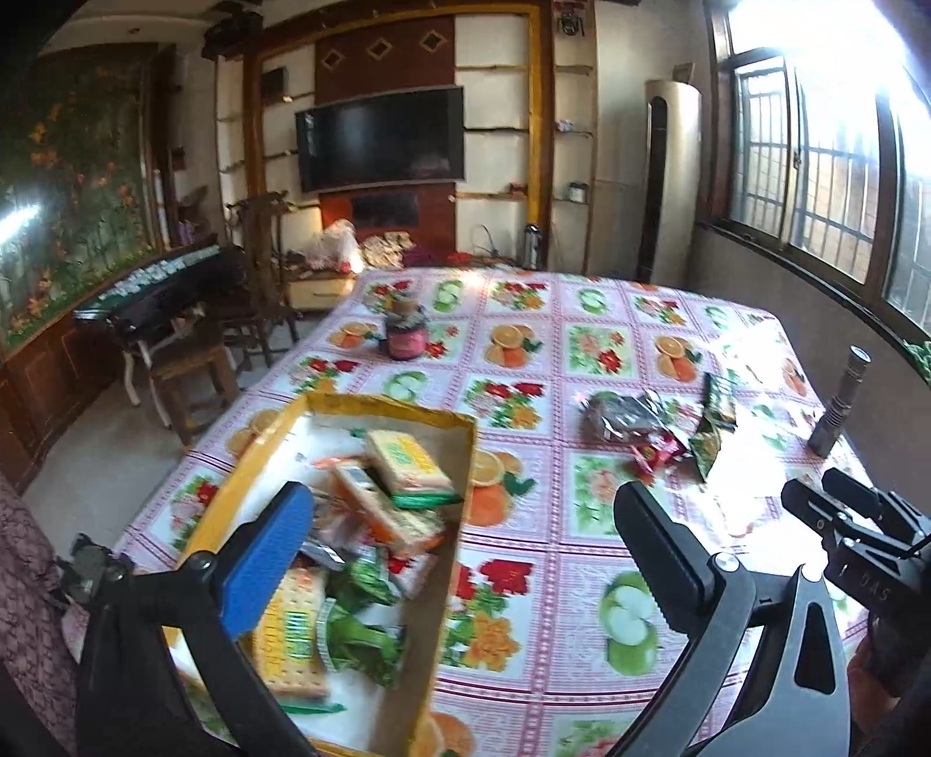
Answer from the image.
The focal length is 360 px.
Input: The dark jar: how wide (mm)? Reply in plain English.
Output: Approximately 54 millimeters.
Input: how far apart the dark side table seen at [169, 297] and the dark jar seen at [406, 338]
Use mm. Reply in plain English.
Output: Just about 1457 millimeters.
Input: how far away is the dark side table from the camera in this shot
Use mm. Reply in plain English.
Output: Around 1172 millimeters.
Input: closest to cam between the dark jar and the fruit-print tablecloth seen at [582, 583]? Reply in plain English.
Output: The fruit-print tablecloth.
